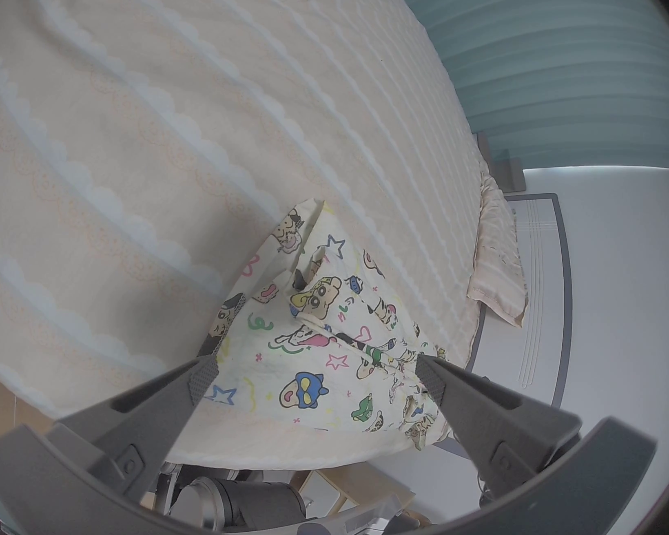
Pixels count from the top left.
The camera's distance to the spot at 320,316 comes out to 0.186 metres.
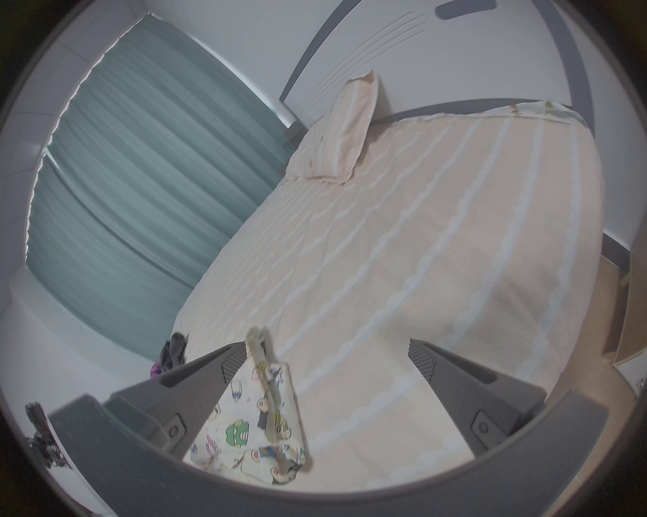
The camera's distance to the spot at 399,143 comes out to 0.415 metres.
